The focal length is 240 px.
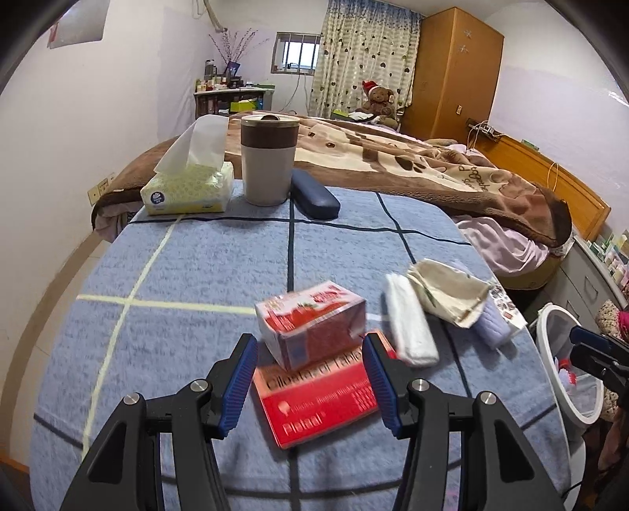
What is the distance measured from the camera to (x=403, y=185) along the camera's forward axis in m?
0.637

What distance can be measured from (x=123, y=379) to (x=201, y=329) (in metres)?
0.088

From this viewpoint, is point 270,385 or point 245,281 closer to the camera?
point 270,385

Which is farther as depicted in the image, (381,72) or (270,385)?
(381,72)

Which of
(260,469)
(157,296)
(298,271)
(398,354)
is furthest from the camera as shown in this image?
(298,271)

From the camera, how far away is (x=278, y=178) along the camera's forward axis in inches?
13.40

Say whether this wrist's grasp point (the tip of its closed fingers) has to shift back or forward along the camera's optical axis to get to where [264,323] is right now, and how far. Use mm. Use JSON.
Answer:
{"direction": "forward", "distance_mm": 33}

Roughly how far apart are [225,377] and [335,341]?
99 mm

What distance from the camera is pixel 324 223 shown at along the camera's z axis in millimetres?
336

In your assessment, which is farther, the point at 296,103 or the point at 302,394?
the point at 296,103

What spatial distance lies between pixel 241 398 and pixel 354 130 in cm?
170.2

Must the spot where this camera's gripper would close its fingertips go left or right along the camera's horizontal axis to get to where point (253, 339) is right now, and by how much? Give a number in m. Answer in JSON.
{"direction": "left", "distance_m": 0.029}

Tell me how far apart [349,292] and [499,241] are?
69.0 cm

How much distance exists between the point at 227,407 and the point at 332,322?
0.332 ft

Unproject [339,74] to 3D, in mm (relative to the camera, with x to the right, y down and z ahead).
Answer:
(286, -2112, 1871)

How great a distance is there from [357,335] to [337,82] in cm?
273.6

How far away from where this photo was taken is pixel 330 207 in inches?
13.55

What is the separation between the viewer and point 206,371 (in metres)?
0.168

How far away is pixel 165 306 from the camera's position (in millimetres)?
202

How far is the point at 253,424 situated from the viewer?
14.5 centimetres

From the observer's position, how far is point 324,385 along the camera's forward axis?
0.519 ft

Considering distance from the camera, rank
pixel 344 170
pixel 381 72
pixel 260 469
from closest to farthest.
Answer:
pixel 260 469 → pixel 344 170 → pixel 381 72

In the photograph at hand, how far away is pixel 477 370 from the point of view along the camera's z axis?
193 millimetres

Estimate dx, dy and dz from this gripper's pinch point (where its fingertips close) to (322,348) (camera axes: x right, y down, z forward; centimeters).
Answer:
(0.8, 1.6, 3.2)

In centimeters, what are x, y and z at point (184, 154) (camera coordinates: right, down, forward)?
(-17.9, -16.9, 27.4)

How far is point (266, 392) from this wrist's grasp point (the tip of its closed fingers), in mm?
58

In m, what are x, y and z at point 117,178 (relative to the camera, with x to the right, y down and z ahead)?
(-0.561, -0.280, 0.484)
